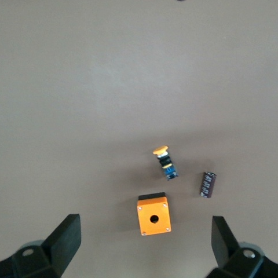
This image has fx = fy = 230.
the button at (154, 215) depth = 54.3 centimeters.
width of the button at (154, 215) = 7.1 centimeters.
